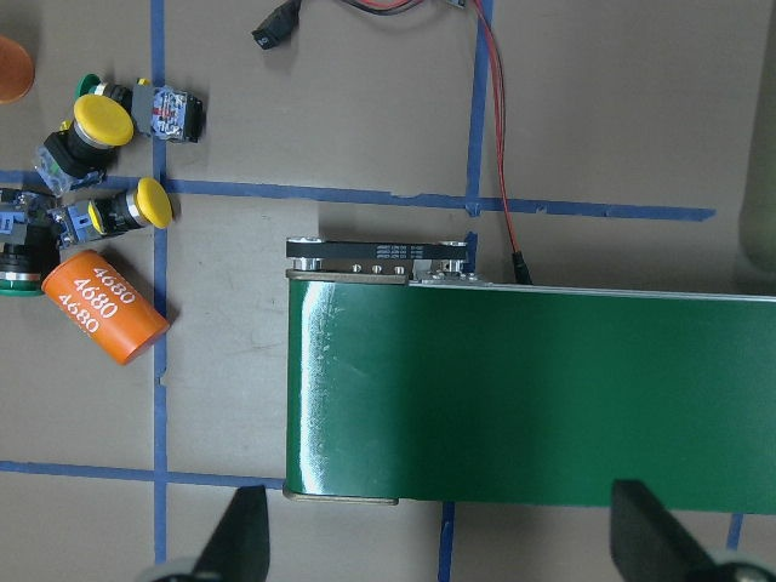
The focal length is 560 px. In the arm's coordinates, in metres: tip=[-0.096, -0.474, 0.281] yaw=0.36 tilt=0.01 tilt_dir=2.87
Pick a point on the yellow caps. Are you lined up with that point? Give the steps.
Yellow caps: at (103, 119)
Spot straight below the gripper: (415, 345)
Error right in the picture ≈ -0.204 m
Error up in the picture ≈ 0.154 m
Picture right, in the arm's axes = (cos(yaw), sin(yaw)) = (cos(0.36), sin(0.36)) = (0.936, 0.352)
Picture up, in the arm's axes = (-sin(yaw), cos(yaw)) = (-0.352, 0.936)
Move = error right × picture right + error up × picture up = -0.204 × (0.936, 0.352) + 0.154 × (-0.352, 0.936) = (-0.245, 0.072) m
New position = tip + move = (-0.096, -0.474) + (-0.245, 0.072) = (-0.341, -0.402) m
Length of the move = √((-0.245)² + 0.072²) = 0.255 m
Lined up (within 0.02 m)? 0.255 ≥ 0.02, so no
